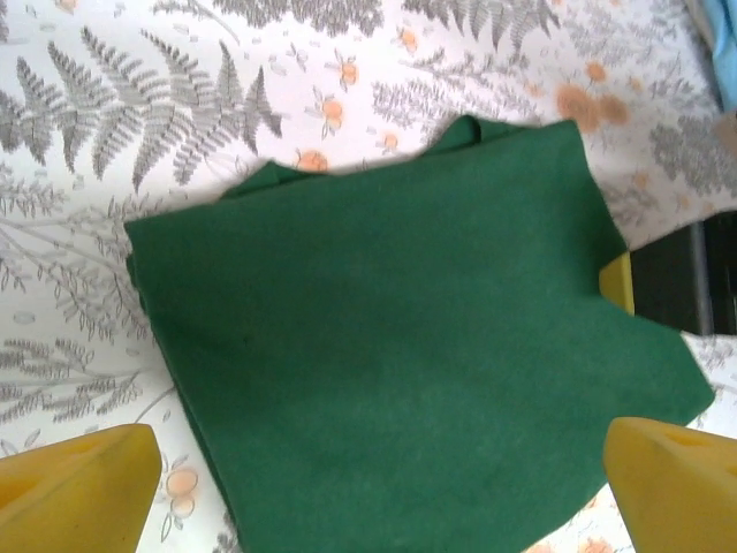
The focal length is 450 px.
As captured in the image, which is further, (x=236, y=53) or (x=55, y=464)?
(x=236, y=53)

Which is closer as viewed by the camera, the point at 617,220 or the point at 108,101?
the point at 108,101

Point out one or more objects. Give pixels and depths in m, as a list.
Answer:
- cloth [392, 347]: 0.241 m

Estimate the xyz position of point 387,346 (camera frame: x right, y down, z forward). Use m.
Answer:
(0.008, 0.037, 0.240)

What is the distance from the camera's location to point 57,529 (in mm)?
66

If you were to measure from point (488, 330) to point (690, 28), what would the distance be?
44.4cm

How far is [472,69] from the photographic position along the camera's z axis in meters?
0.340

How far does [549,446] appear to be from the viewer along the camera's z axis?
25.4cm

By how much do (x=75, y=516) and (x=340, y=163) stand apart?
0.234 metres

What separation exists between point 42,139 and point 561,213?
311 millimetres

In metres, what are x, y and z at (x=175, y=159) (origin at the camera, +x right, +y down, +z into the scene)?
(-0.107, -0.064, 0.242)

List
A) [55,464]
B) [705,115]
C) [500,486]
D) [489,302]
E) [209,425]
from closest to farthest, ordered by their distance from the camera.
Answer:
1. [55,464]
2. [209,425]
3. [500,486]
4. [489,302]
5. [705,115]

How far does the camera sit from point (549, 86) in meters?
0.364

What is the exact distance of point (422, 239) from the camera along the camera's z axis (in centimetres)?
27.1

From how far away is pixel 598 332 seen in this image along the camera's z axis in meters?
0.291

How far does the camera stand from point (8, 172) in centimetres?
21.3

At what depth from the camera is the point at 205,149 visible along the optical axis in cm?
24.9

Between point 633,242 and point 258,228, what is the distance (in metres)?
0.284
